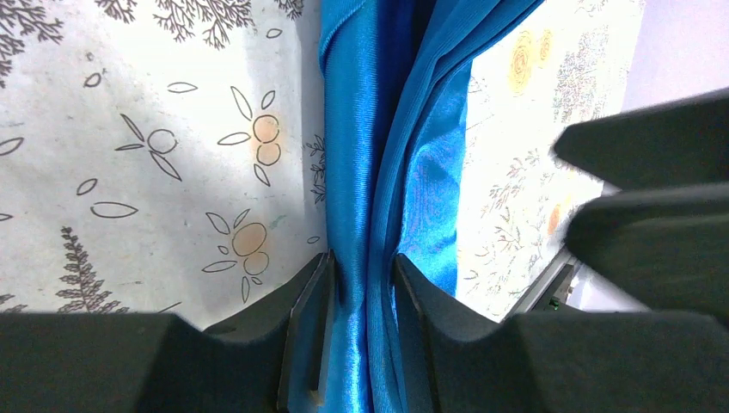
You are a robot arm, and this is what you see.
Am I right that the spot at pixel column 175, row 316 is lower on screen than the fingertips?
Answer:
yes
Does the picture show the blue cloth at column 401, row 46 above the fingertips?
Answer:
yes
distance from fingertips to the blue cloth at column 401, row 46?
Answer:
0.080 meters
